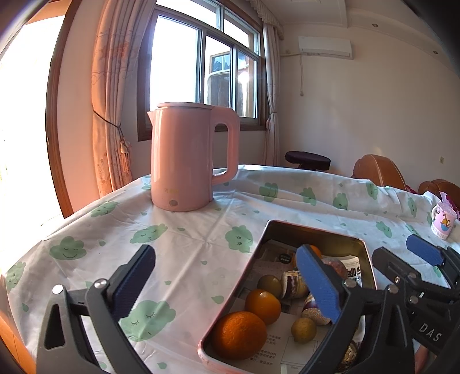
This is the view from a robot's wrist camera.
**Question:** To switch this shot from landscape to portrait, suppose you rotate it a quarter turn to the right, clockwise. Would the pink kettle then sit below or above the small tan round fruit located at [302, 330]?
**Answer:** above

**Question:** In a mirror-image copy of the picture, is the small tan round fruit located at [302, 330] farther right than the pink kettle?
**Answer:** no

